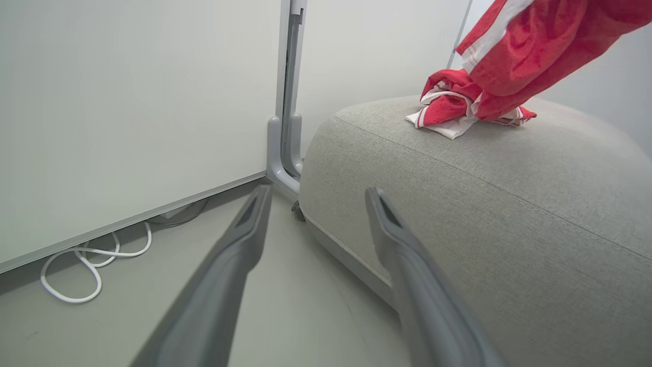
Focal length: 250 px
In this picture, how far from the camera is the clothing at (447, 104)?
=> roughly 360 mm
I'd like the distance from the camera to the seat at (509, 204).
=> roughly 273 mm
Looking at this photo, what's the depth of the spot at (489, 248)?
=> roughly 280 mm
camera to the spot at (466, 146) distance pls
=> roughly 336 mm
At what distance from the camera does the spot at (68, 256) appear?
=> roughly 482 mm
